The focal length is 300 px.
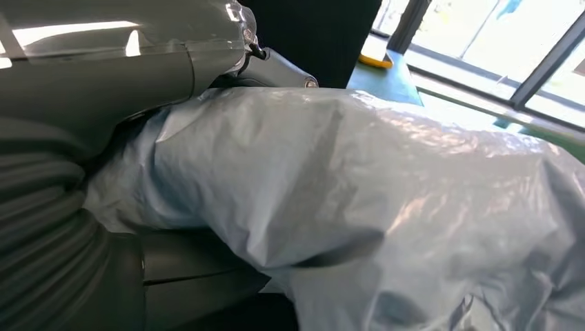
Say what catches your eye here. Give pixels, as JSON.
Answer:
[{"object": "package", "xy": [358, 206]}]

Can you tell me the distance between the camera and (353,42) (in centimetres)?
27.9
